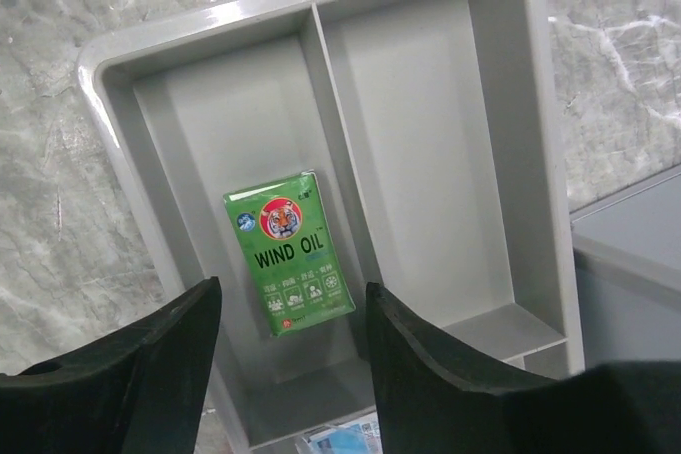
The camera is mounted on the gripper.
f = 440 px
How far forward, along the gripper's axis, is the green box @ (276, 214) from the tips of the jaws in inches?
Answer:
0.9
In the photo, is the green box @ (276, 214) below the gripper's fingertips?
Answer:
no
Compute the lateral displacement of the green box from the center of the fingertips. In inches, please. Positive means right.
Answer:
-0.2
